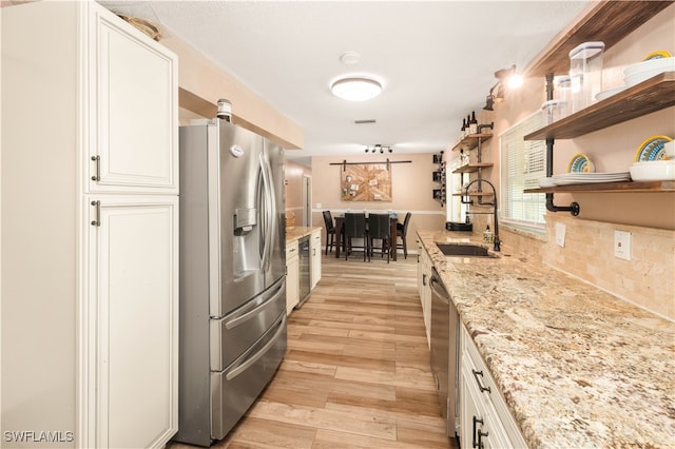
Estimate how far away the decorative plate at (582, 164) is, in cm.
150.9
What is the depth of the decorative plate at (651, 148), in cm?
108.7
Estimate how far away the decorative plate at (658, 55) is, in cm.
108.6
